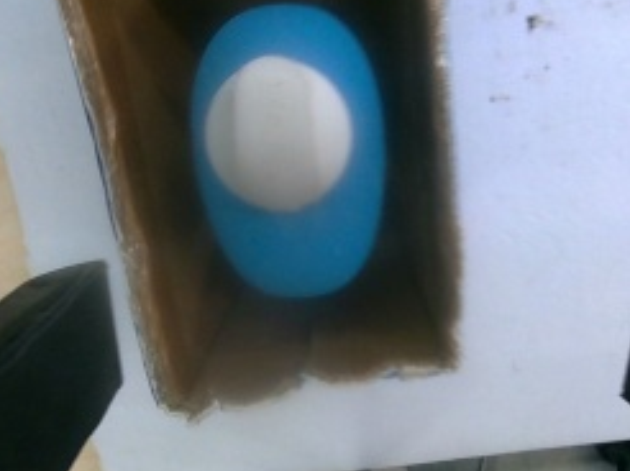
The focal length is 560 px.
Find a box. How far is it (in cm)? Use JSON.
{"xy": [236, 351], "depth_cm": 21.1}
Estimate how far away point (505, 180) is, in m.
0.312
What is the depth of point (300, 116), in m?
0.117
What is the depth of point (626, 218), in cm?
31.5
